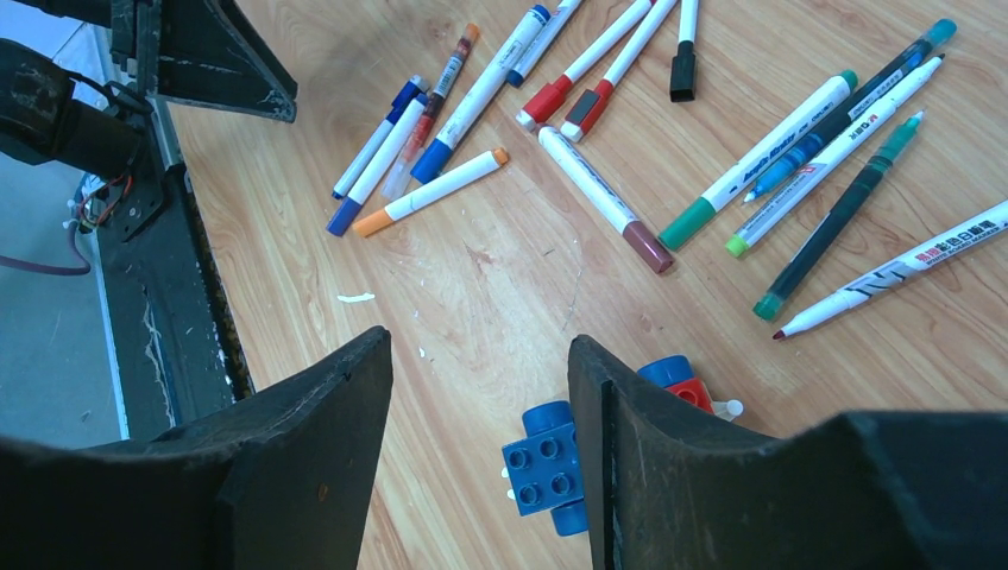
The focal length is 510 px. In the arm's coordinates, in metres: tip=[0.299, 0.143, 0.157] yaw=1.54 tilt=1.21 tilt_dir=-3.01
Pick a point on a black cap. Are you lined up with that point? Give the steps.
Black cap: at (684, 62)
Spot straight below the gripper: (591, 387)
Gap right in the image ≈ 0.068 m
Gap up in the image ≈ 0.177 m
Image right, in the arm's axes = (cos(yaw), sin(yaw)) = (cos(1.54), sin(1.54)) = (0.031, 1.000)
Image up, in the arm's axes = (-sin(yaw), cos(yaw)) = (-1.000, 0.031)
Move = gap right × image right + gap up × image up = 0.068 × (0.031, 1.000) + 0.177 × (-1.000, 0.031) = (-0.175, 0.073) m
Goal = tip + move = (0.299, 0.143) + (-0.175, 0.073) = (0.124, 0.216) m
Distance to move = √((-0.175)² + 0.073²) = 0.190 m
Lined up (within 0.02 m)? 0.190 ≥ 0.02, so no
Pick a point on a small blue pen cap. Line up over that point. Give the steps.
Small blue pen cap: at (435, 157)
Spot straight below the gripper: (591, 387)
Gap right in the image ≈ -0.096 m
Gap up in the image ≈ 0.156 m
Image right, in the arm's axes = (cos(yaw), sin(yaw)) = (cos(1.54), sin(1.54)) = (0.031, 1.000)
Image up, in the arm's axes = (-sin(yaw), cos(yaw)) = (-1.000, 0.031)
Move = gap right × image right + gap up × image up = -0.096 × (0.031, 1.000) + 0.156 × (-1.000, 0.031) = (-0.159, -0.091) m
Goal = tip + move = (0.299, 0.143) + (-0.159, -0.091) = (0.140, 0.052) m
Distance to move = √((-0.159)² + (-0.091)²) = 0.183 m
Lined up to begin with (within 0.02 m)? 0.183 ≥ 0.02, so no
